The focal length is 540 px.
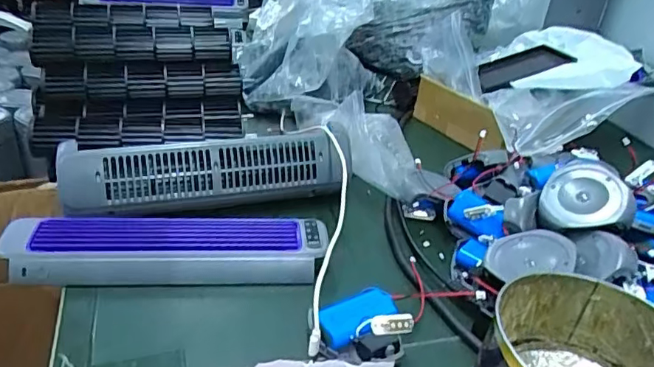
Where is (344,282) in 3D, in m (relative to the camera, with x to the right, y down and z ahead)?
(0.016, 0.096, 0.525)

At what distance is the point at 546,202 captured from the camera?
0.526 metres

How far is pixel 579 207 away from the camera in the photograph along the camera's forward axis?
517mm

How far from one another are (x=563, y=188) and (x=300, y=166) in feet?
0.858

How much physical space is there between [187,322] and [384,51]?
613 mm

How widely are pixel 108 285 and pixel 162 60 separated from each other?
265 millimetres

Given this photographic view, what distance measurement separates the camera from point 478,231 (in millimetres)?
550

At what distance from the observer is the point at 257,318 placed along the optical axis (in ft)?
1.563

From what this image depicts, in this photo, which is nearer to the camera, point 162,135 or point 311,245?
point 311,245

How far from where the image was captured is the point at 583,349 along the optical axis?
0.383 metres

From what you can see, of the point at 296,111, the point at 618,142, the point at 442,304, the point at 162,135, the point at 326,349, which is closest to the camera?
the point at 326,349

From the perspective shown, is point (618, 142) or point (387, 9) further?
point (387, 9)

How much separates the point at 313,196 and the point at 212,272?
0.525 feet

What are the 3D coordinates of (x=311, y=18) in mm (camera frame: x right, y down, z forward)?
(-20, -217, 701)

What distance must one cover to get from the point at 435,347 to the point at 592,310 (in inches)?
5.30

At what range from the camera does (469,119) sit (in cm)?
78.2

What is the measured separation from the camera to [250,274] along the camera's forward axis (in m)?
0.497

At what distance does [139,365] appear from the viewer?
410mm

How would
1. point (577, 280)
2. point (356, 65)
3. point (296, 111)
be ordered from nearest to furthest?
1. point (577, 280)
2. point (296, 111)
3. point (356, 65)

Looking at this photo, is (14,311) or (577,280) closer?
(577,280)

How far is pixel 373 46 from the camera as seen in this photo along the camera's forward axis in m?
0.925

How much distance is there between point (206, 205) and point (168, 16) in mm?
268

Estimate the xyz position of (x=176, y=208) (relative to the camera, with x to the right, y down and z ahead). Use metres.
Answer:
(-0.155, 0.025, 0.546)
